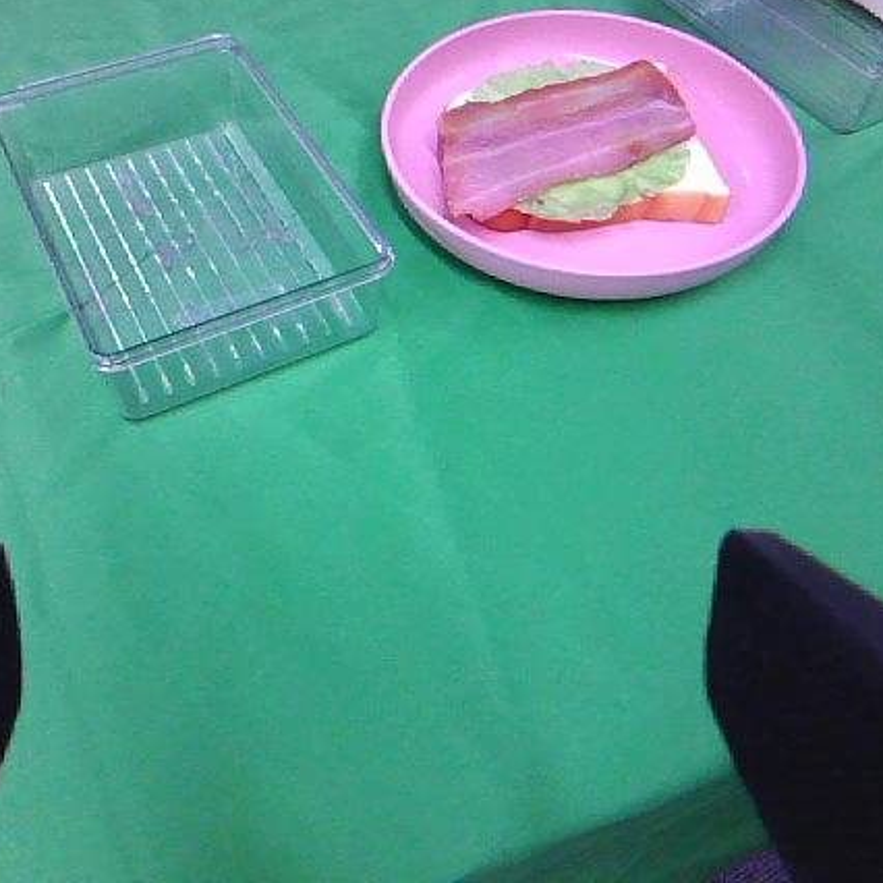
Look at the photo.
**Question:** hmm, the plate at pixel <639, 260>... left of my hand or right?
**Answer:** right

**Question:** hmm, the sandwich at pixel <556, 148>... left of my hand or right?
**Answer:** right

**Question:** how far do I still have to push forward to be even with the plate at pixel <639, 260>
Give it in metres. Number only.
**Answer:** 0.375

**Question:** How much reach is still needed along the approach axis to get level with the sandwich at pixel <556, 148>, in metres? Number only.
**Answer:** 0.405

